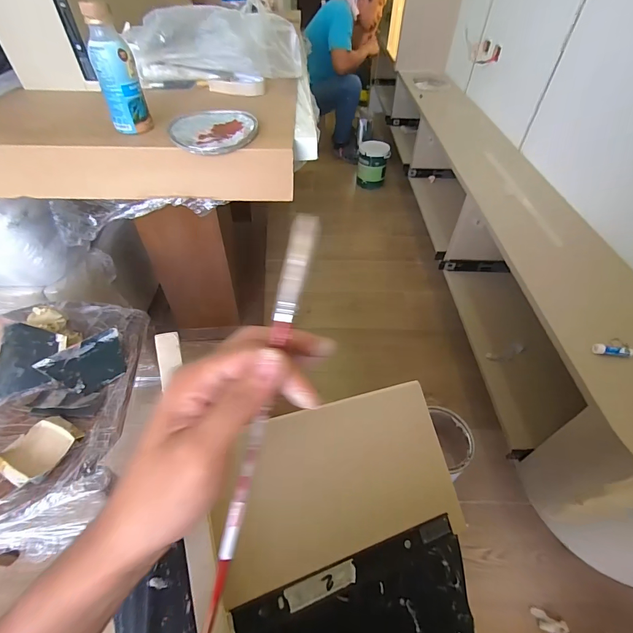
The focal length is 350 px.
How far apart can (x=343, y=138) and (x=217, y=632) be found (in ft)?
7.748

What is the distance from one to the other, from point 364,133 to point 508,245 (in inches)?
65.14

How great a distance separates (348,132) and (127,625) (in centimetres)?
235.8

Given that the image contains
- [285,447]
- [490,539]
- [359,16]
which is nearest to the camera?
[285,447]

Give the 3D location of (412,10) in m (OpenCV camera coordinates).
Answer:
(0.495, -1.577, 1.786)

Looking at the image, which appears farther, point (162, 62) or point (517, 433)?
point (517, 433)

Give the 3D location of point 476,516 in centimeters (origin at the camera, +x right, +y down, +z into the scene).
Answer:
(41.9, 52.0, 90.8)

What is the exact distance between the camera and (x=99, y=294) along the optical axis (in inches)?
40.00

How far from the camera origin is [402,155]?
200.2 cm

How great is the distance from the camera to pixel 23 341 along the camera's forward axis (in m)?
0.623

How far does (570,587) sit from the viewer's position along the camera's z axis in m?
0.792

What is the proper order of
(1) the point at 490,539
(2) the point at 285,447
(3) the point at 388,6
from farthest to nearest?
1. (3) the point at 388,6
2. (1) the point at 490,539
3. (2) the point at 285,447

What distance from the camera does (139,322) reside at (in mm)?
769

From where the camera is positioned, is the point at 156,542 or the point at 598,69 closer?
the point at 156,542

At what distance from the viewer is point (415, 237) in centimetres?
172.1

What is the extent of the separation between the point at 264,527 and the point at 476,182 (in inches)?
44.54

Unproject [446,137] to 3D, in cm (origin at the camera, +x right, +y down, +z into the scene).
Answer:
(50.4, -69.0, 134.0)

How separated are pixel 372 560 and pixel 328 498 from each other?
0.791 feet

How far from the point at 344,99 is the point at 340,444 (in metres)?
2.135

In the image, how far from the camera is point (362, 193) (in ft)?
6.920

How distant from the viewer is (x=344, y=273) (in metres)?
1.677

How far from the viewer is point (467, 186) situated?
1.069m

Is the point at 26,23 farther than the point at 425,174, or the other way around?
the point at 425,174
